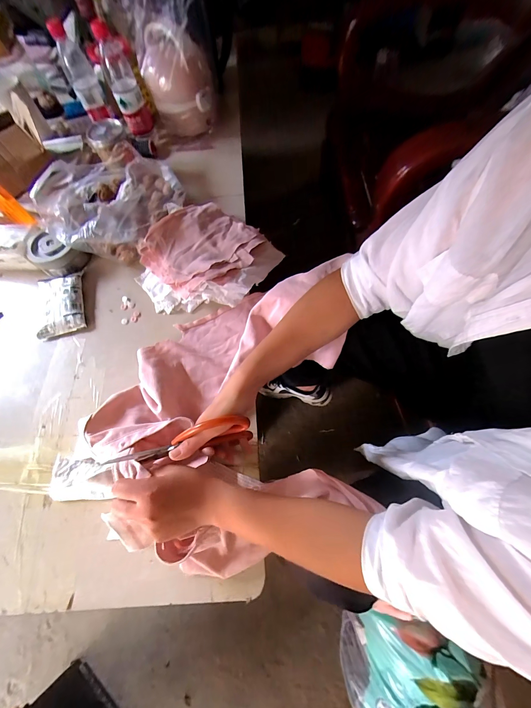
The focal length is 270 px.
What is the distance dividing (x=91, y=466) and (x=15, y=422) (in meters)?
0.178

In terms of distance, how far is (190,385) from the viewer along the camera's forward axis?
47.3 centimetres

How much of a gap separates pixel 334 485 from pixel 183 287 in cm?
42.0

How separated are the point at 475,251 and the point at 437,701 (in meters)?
0.743

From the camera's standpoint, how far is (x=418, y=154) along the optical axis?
1.726ft

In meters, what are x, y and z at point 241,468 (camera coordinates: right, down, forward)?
(-0.039, 0.186, 0.430)

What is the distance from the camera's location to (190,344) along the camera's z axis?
0.514 metres

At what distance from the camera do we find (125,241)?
0.559 meters

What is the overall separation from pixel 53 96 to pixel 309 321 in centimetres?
103.3

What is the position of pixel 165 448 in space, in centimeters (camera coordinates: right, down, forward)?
(-13.5, 12.7, 35.8)

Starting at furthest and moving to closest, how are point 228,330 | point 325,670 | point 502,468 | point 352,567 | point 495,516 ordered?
1. point 325,670
2. point 228,330
3. point 352,567
4. point 502,468
5. point 495,516

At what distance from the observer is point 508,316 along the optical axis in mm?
211

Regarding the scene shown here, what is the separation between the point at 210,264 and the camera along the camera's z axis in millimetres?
519

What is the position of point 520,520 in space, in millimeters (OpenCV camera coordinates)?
(173, 113, 180)

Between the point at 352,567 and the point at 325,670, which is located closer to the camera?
the point at 352,567

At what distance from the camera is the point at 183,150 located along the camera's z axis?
0.706m

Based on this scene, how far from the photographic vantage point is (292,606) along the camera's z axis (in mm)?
728

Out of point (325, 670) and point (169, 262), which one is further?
point (325, 670)

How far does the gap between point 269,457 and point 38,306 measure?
70.5 centimetres

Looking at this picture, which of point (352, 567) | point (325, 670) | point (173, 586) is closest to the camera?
point (352, 567)

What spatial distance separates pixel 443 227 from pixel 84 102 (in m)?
0.835

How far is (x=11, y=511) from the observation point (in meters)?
0.421

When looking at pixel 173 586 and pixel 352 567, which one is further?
pixel 173 586
